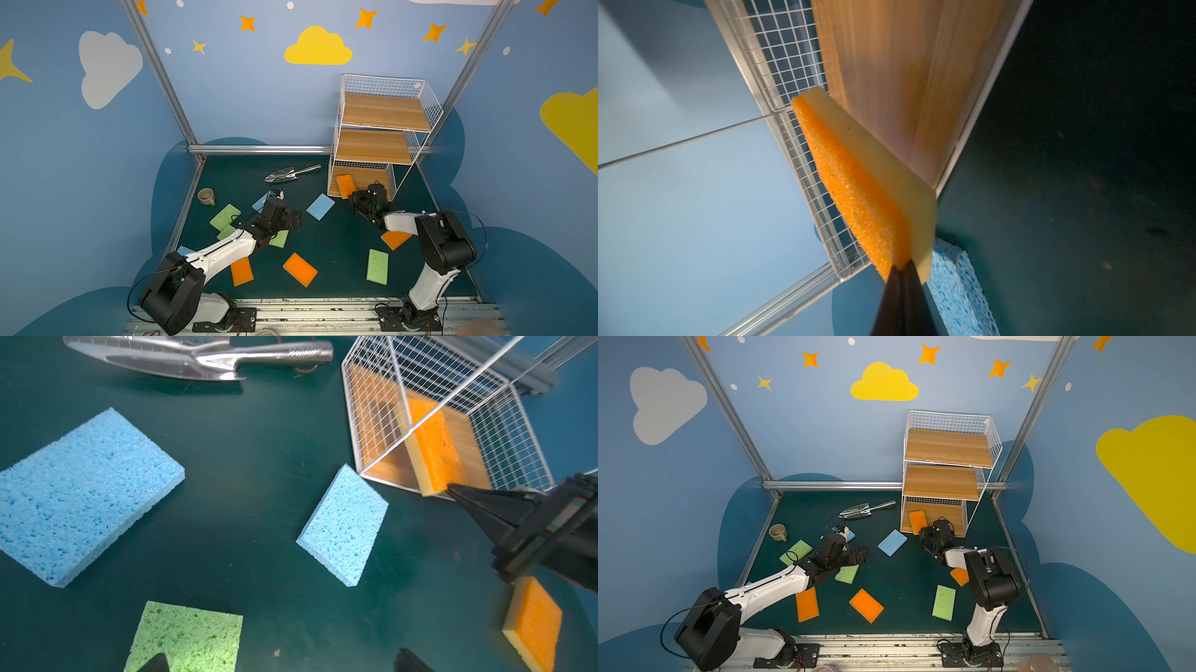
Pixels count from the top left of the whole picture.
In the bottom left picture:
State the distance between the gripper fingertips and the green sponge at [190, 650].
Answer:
Around 3.5 in
